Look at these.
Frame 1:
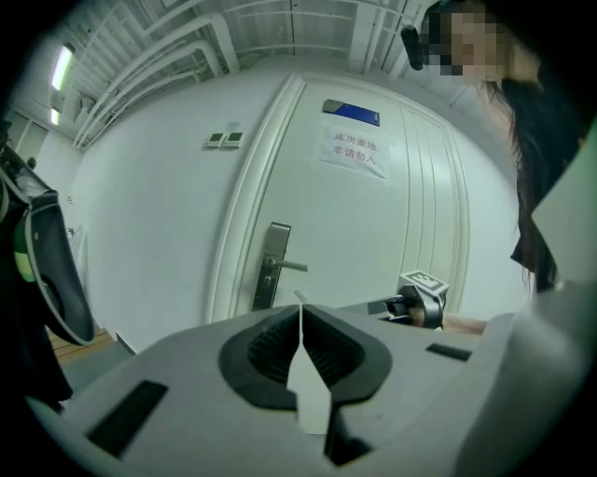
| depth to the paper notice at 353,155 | 49.8 cm. |
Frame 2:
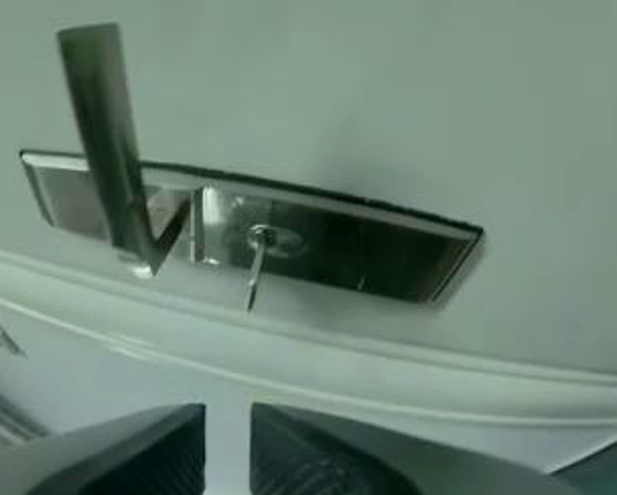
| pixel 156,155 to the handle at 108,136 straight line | 7.1 cm. |
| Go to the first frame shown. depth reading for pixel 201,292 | 46.4 cm. |
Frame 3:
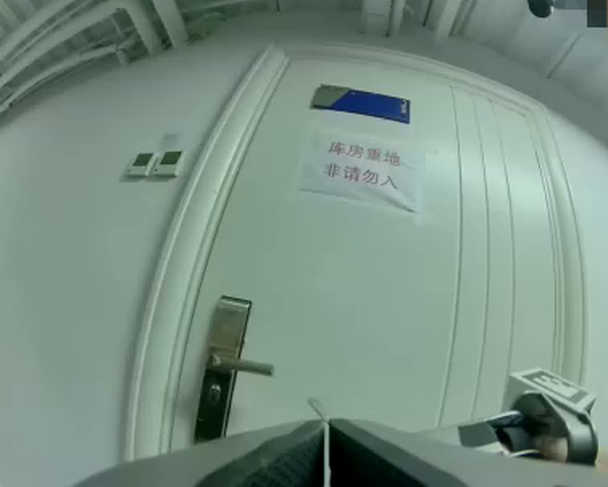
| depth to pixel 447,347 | 42.0 cm. |
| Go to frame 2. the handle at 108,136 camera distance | 10.0 cm. |
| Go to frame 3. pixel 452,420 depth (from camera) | 35.7 cm. |
